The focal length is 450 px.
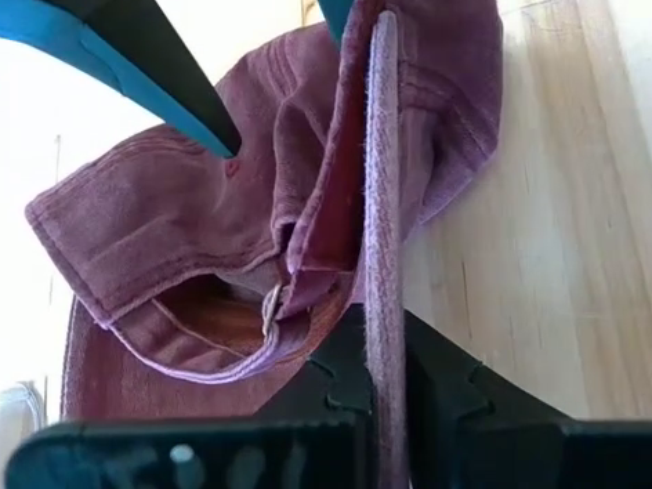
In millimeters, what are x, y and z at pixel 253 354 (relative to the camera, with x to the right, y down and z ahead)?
(-23, 35, 142)

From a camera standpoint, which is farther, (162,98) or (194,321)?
(194,321)

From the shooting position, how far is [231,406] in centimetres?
15.8

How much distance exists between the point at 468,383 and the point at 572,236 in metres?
0.091

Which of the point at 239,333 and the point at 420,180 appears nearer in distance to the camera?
the point at 420,180

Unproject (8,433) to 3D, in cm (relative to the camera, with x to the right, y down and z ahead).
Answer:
(-18.3, 10.9, 26.2)

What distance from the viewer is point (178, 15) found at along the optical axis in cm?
24.5

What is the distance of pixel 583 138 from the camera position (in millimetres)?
139

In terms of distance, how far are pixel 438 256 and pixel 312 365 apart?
93 mm

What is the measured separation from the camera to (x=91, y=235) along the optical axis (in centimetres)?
16.0

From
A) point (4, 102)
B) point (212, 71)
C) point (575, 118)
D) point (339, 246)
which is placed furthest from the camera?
point (4, 102)

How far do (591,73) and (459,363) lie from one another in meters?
0.118

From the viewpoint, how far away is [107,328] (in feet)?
0.505

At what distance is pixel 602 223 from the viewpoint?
5.22 inches

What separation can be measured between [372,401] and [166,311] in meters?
0.109

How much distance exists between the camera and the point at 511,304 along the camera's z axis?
142 millimetres

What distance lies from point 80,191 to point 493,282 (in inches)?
5.92

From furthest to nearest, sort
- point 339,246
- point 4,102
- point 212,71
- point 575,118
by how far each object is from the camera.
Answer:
point 4,102, point 212,71, point 575,118, point 339,246

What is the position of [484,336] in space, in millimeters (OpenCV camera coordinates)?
(52, 30, 145)

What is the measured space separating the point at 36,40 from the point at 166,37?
0.118 ft

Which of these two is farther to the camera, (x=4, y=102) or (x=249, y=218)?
(x=4, y=102)

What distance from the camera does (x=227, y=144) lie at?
0.139 metres

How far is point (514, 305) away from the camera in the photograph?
0.141 metres
